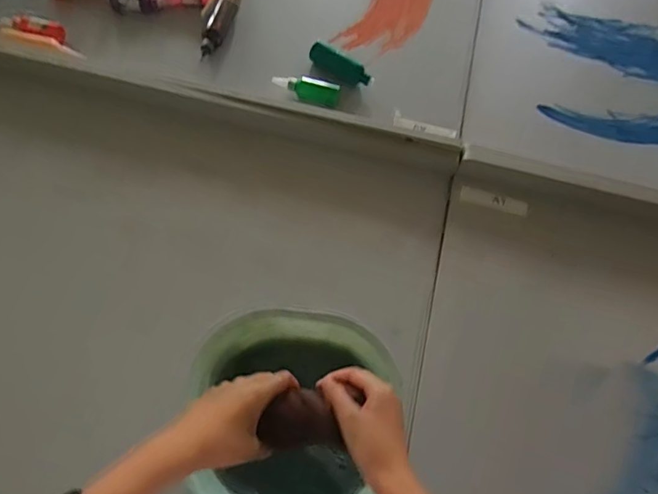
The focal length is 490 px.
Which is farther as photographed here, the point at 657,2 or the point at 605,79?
the point at 657,2

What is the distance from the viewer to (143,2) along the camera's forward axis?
0.900 metres

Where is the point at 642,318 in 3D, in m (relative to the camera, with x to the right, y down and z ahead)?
(0.495, 0.115, 0.789)

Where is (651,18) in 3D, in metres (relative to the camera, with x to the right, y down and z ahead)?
(0.649, -0.458, 1.039)

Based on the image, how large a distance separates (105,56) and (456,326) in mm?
764

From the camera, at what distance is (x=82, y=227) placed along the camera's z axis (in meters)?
0.978

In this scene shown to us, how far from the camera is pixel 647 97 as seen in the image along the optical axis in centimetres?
90.5

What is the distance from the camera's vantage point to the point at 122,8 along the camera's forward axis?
899mm

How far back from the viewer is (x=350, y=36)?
0.924 metres

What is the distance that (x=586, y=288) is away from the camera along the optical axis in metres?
0.849

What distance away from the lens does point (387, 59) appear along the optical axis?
902 mm

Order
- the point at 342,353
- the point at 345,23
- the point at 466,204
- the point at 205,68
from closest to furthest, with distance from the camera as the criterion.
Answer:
the point at 342,353, the point at 466,204, the point at 205,68, the point at 345,23

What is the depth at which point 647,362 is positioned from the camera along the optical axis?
26.67 inches

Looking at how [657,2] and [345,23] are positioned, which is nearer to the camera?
[345,23]

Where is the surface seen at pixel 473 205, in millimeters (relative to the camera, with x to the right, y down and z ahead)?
(219, -61, 759)

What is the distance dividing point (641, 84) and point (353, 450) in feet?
2.866

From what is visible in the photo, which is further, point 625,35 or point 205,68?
point 625,35

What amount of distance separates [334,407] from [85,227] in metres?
0.775

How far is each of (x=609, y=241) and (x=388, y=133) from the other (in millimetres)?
420

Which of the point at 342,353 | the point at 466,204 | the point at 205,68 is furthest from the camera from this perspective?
the point at 205,68

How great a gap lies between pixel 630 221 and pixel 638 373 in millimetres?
279

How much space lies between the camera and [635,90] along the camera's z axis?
2.989 ft

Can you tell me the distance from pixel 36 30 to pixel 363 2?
59.4 cm
